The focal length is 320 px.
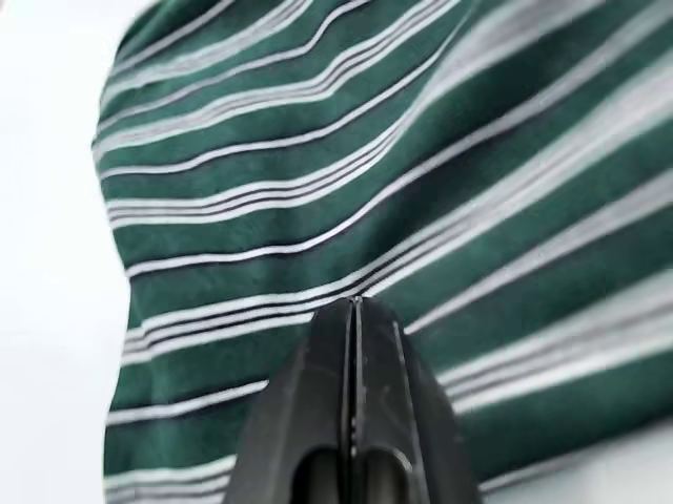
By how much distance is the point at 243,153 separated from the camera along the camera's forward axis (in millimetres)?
124

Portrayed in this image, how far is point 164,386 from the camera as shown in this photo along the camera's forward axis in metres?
0.100

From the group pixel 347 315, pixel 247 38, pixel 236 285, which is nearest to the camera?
pixel 347 315

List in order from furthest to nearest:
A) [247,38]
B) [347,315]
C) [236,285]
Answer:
[247,38] → [236,285] → [347,315]

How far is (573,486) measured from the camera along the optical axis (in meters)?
0.090

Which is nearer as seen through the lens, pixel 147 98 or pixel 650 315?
pixel 650 315

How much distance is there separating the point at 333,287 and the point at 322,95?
81 millimetres

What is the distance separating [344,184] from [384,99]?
37 mm

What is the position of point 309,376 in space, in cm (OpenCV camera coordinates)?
(-0.7, 2.0, 6.2)

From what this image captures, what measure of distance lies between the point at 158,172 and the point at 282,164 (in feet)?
0.183

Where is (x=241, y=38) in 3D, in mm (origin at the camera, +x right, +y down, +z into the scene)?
(-49, -114, 154)

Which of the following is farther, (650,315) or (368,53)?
(368,53)

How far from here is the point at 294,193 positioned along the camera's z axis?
115 millimetres

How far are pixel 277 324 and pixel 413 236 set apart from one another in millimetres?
52

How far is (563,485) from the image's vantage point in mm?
90

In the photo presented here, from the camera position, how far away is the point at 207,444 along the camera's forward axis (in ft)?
0.307

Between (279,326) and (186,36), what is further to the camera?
(186,36)

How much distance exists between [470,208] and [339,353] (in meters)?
0.058

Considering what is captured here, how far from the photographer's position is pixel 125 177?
0.136 m

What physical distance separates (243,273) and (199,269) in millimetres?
17

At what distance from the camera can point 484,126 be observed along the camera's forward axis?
9.3cm

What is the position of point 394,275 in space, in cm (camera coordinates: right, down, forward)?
(1.6, 0.0, 9.8)

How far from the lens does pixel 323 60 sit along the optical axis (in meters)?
0.134
